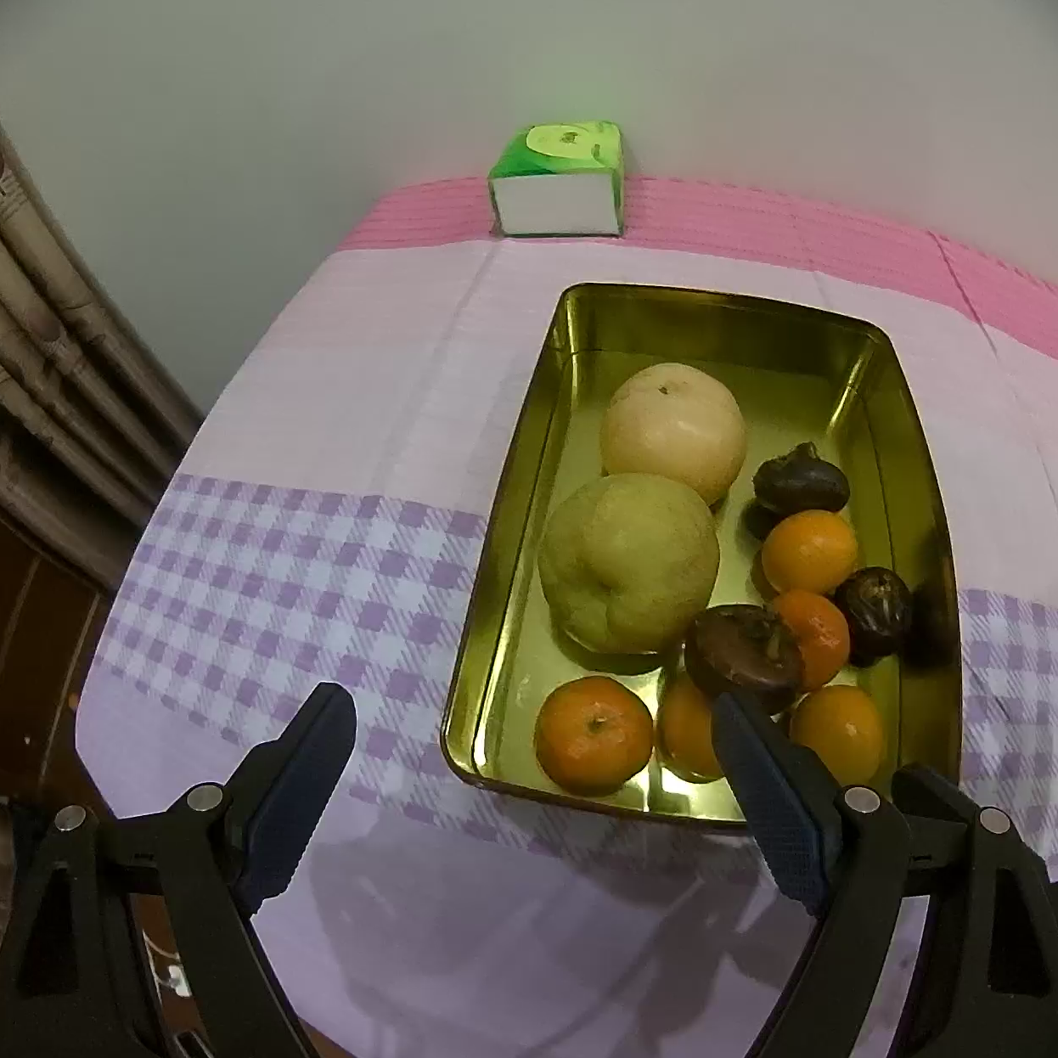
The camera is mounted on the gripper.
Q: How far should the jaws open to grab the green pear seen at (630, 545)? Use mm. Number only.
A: 60
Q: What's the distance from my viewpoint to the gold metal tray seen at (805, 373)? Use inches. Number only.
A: 9.8
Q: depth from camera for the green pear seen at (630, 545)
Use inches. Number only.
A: 6.1
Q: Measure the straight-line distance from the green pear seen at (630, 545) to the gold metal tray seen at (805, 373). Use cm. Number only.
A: 18.0
